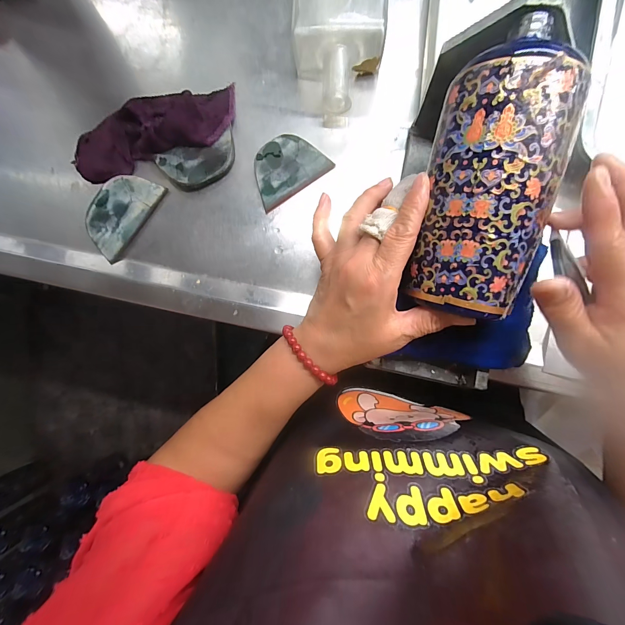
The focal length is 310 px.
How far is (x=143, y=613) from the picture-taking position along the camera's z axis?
0.155 m

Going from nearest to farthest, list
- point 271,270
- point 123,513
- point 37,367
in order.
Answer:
point 123,513, point 271,270, point 37,367

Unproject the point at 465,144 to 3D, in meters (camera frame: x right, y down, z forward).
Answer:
(0.095, -0.105, 0.192)

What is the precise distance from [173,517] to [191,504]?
14 mm

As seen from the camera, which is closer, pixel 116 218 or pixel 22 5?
pixel 116 218

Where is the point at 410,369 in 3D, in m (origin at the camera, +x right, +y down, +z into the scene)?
(0.091, 0.053, 0.289)

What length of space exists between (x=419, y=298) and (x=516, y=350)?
112 mm

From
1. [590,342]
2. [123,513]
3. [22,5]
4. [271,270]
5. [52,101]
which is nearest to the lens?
[590,342]

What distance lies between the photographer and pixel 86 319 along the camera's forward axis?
36.78 inches

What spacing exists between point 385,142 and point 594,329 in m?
0.253

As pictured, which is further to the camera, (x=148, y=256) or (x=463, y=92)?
(x=148, y=256)

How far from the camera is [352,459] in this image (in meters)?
0.214

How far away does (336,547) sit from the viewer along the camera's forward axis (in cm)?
16.2

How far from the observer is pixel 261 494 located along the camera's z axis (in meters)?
0.217

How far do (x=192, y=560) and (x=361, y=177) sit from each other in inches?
13.56

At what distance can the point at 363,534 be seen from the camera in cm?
17.0

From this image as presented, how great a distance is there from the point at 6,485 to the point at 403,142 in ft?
4.009

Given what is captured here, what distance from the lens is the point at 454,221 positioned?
0.651 feet

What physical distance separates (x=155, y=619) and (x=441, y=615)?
139 millimetres

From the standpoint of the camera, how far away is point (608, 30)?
289 millimetres

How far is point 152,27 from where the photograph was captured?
0.354 m

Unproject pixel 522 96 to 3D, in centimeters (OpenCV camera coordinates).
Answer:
(11.8, -12.1, 17.3)

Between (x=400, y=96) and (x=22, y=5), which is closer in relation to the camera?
(x=400, y=96)
